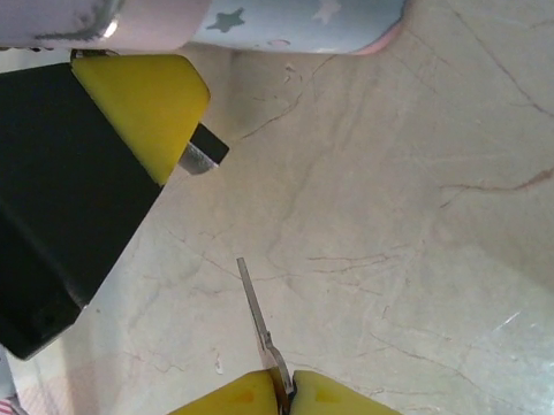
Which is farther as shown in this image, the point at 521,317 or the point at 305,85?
the point at 305,85

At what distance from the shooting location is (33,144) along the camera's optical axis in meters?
0.097

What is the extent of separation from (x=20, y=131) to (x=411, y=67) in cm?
9.2

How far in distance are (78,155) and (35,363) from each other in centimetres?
47.3

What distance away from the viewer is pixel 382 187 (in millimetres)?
127

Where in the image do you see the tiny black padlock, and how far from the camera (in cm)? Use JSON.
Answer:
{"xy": [203, 150], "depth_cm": 14.0}

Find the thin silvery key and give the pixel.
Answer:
[257, 319]

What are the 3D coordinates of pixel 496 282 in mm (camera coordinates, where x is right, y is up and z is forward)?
(53, -18, 108)

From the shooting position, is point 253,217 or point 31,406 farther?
point 31,406

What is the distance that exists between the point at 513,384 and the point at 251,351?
10.4 cm

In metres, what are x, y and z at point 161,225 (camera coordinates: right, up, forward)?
(-0.056, -0.009, 0.219)

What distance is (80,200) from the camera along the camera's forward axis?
0.340 feet

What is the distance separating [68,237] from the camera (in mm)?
102

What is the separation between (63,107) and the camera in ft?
0.332

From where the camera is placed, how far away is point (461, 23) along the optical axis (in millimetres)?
104

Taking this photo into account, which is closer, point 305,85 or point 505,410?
point 505,410

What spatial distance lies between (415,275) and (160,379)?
0.186 meters

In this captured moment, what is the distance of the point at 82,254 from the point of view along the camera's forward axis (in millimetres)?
105

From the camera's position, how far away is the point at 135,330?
26.7cm
